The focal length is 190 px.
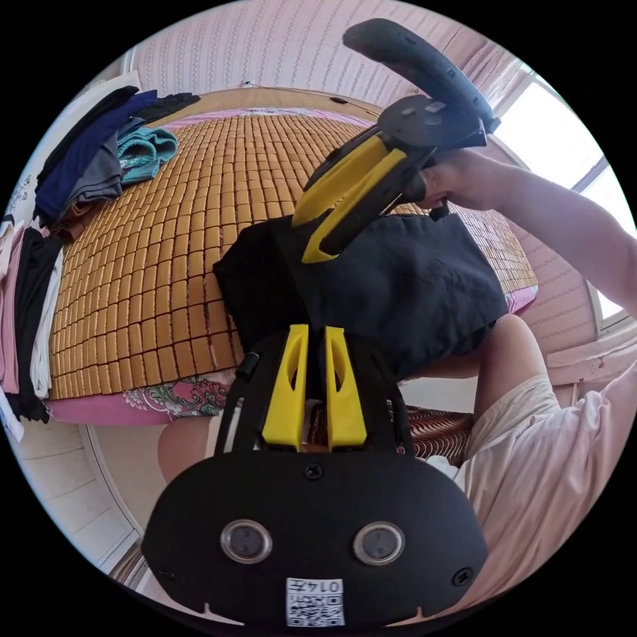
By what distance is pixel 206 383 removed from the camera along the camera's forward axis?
0.681 feet

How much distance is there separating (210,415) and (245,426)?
0.220 meters

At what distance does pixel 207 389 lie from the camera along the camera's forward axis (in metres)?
0.209

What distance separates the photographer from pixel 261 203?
297 mm

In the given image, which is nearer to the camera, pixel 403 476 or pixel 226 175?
pixel 403 476

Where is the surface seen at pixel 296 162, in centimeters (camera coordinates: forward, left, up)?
(36.8, 6.6, 42.1)

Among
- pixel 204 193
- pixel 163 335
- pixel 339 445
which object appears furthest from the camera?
pixel 204 193

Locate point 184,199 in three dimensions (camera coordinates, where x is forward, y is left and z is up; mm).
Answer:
(261, 276, 254)

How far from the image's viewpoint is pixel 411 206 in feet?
1.354

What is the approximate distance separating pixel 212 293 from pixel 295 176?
340 mm

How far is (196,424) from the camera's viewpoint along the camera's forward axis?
0.674 feet

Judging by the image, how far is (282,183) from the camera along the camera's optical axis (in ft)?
1.077

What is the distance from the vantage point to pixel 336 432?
62 millimetres

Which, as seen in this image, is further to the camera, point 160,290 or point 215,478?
point 160,290

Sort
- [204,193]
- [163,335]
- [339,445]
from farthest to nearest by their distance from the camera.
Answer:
[204,193] > [163,335] > [339,445]

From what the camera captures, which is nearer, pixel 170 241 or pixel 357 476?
pixel 357 476

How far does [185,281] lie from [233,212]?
15.4 centimetres

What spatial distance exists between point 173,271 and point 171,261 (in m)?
0.021

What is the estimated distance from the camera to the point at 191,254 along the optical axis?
237 mm

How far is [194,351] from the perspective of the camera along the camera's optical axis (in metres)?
0.206

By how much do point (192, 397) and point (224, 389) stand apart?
50 mm

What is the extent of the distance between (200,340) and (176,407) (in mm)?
108

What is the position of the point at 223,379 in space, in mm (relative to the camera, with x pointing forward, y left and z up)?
(214, 126, -69)
